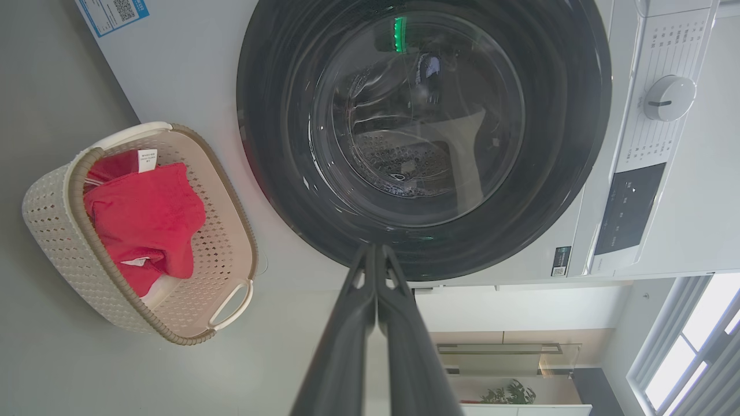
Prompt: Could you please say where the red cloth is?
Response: In the laundry basket

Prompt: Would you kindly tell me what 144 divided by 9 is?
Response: 16

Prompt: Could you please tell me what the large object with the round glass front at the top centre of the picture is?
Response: It is a front-loading washing machine.

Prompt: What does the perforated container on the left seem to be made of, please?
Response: It seems to be made of plastic.

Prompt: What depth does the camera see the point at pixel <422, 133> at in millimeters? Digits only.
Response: 388

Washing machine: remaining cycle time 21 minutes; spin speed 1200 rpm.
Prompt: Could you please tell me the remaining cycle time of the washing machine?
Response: 21 minutes

